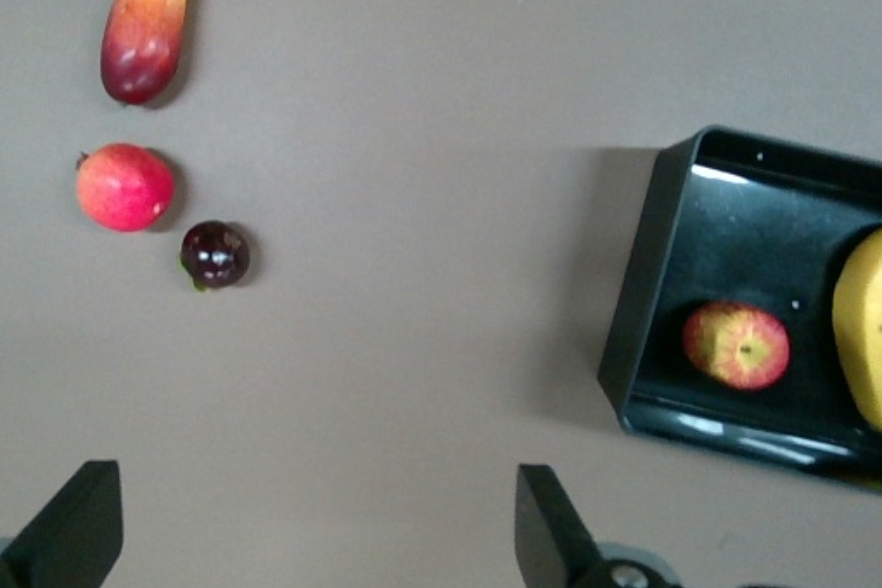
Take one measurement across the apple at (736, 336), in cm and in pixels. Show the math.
Real span ≈ 6.8 cm
Opposite edges: (727, 387), (743, 305)
Apparent span = √((743 - 727)² + (387 - 305)²) = 84 px
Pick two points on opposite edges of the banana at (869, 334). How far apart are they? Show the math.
Real span ≈ 16.2 cm
Opposite edges: (869, 234), (869, 426)
Apparent span = 426 - 234 = 192 px
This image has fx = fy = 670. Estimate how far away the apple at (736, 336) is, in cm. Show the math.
Distance from the camera = focal length · real span / apparent span = 670 · 6.8 / 84 = 54.2 cm
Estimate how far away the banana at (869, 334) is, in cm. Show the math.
Distance from the camera = focal length · real span / apparent span = 670 · 16.2 / 192 = 56.5 cm
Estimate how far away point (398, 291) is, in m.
0.616
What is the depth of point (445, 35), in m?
0.594
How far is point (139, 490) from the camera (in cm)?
65.4
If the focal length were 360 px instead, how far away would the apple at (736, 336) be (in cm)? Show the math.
Distance from the camera = focal length · real span / apparent span = 360 · 6.8 / 84 = 29.1 cm
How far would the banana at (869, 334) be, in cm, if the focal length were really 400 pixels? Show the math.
Distance from the camera = focal length · real span / apparent span = 400 · 16.2 / 192 = 33.8 cm
